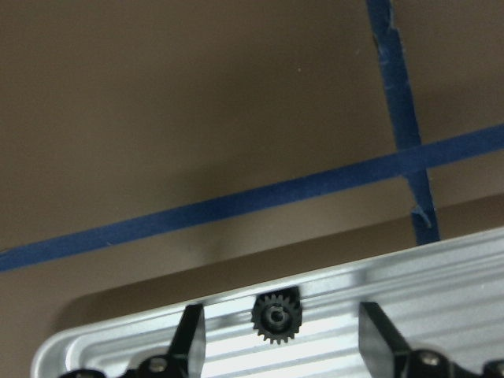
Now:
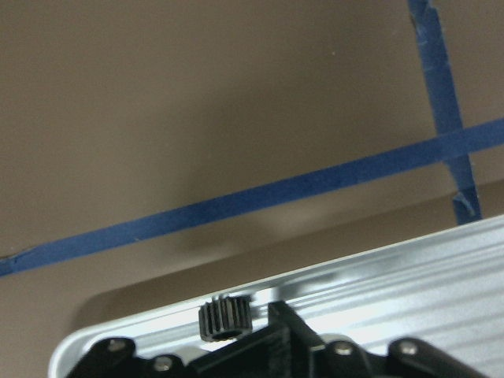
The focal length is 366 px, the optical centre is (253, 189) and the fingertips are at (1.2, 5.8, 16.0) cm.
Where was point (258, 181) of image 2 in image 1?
[226, 190]
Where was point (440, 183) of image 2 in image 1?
[400, 196]
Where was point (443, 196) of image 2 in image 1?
[403, 209]
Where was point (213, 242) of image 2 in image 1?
[183, 249]
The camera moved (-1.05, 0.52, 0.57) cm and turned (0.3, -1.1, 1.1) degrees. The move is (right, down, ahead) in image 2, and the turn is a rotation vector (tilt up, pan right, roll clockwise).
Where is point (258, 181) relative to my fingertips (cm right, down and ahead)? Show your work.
In image 1: (226, 190)
Lens distortion: small
Without the rotation = (226, 190) rotated by (-0.3, 1.1, -1.1) degrees = (233, 192)
Disparity in x = 233 − 258 = -25 px
Pixels from centre = 233 − 253 = -20 px
Depth = (focal length × move right − pixels from centre × move ahead) ÷ disparity = (366 × (-1.05) − (-20) × 0.57) ÷ (-25) = (-384.3 − (-11.4)) ÷ (-25) = -372.9 ÷ (-25) = 14.9 cm
Right of the camera = (x − centre x) × depth ÷ focal length = (258 − 253) × 14.9 ÷ 366 = 0.2 cm
Down from the camera = (y − centre y) × depth ÷ focal length = (181 − 189) × 14.9 ÷ 366 = -0.3 cm
From the fingertips = (right, down, depth) − fingertips = (0.2, -0.3, 14.9) − (1.2, 5.8, 16.0) = (-1.0, -6.1, -1.1) cm
If I closed now, would that point be between the fingertips? no
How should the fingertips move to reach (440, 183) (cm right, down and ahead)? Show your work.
In image 1: (400, 196)
Lens distortion: small
Without the rotation = (400, 196) rotated by (-0.3, 1.1, -1.1) degrees = (408, 195)
Disparity in x = 408 − 440 = -32 px
Pixels from centre = 408 − 253 = 155 px
Depth = (focal length × move right − pixels from centre × move ahead) ÷ disparity = (366 × (-1.05) − 155 × 0.57) ÷ (-32) = (-384.3 − 88.35) ÷ (-32) = -472.65 ÷ (-32) = 14.8 cm
Right of the camera = (x − centre x) × depth ÷ focal length = (440 − 253) × 14.8 ÷ 366 = 7.6 cm
Down from the camera = (y − centre y) × depth ÷ focal length = (183 − 189) × 14.8 ÷ 366 = -0.2 cm
From the fingertips = (right, down, depth) − fingertips = (7.6, -0.2, 14.8) − (1.2, 5.8, 16.0) = (6.4, -6.0, -1.2) cm
If I closed now, would that point be between the fingertips? no
